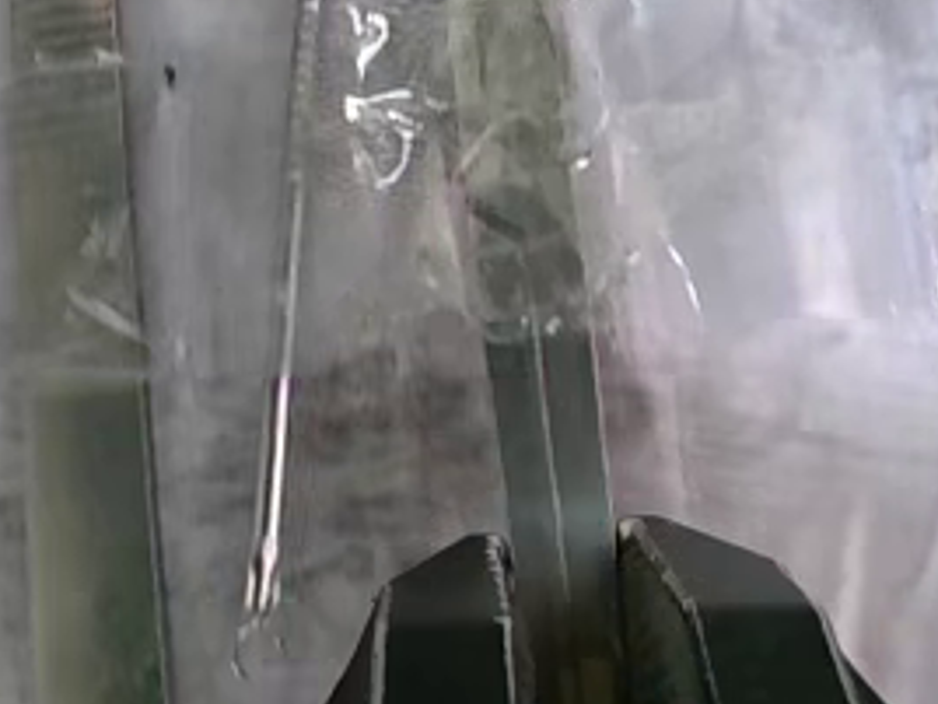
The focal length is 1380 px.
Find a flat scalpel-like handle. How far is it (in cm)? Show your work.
Pixel: (89, 352)
Edges: (17, 276), (139, 267)
Span in the image = sqrt((139 - 17)**2 + (276 - 267)**2) = 122 px
Real span ~ 1.1 cm
Distance from the camera = focal length * real span / span in the image = 1380 * 1.1 / 122 = 12.4 cm
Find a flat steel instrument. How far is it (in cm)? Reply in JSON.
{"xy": [505, 173], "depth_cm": 11.7}
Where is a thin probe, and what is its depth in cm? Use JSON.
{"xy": [302, 106], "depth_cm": 11.9}
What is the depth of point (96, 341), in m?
0.116
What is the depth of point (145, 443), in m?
0.114
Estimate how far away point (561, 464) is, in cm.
11.0
